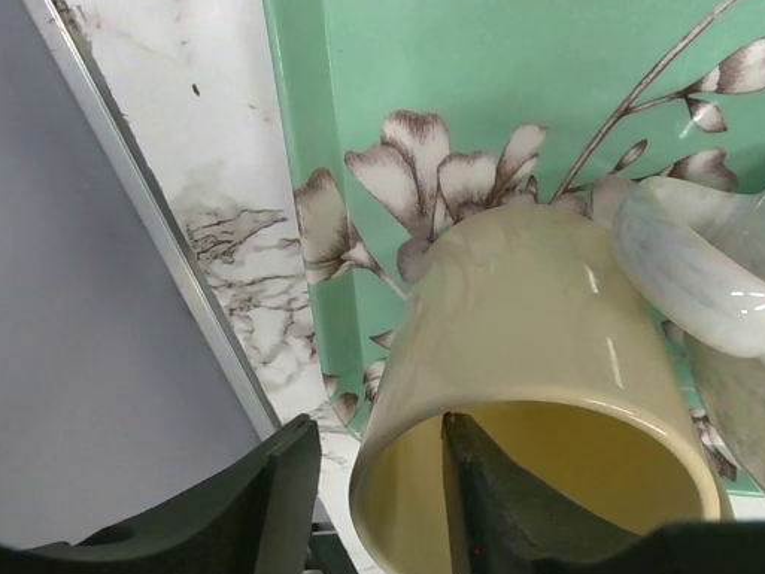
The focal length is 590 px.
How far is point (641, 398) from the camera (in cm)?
11.3
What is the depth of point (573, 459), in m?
0.17
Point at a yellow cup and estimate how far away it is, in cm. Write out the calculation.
Position in the image: (527, 334)
Endpoints: (363, 441), (662, 346)
Span in pixels = sqrt((662 - 363)^2 + (441 - 346)^2) = 314 px
True span ≈ 7.3 cm
Distance = focal length * true span / span in pixels = 590 * 7.3 / 314 = 13.7 cm
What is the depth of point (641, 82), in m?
0.16
